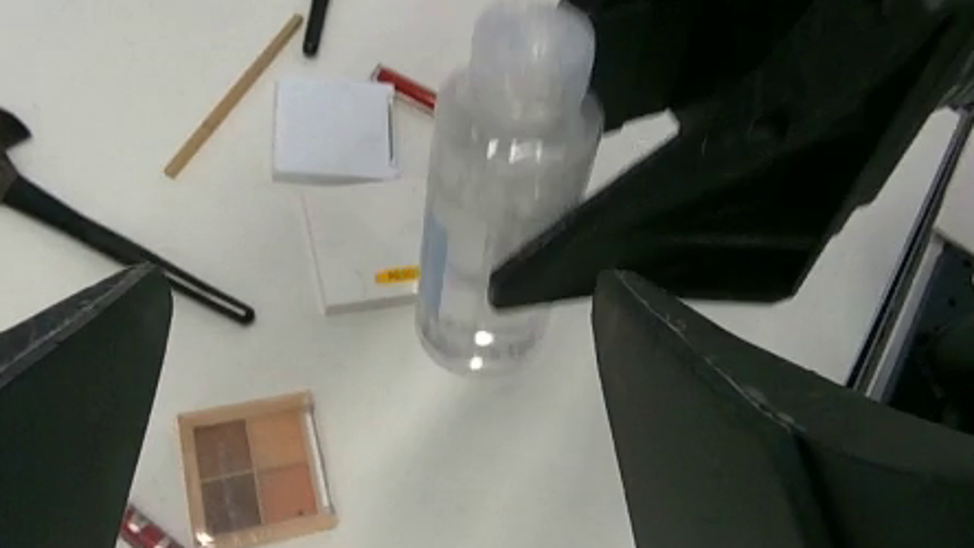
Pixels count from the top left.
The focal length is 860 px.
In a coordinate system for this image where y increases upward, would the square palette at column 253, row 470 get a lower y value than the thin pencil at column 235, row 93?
Yes.
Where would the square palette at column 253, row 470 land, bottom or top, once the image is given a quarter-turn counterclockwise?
Bottom.
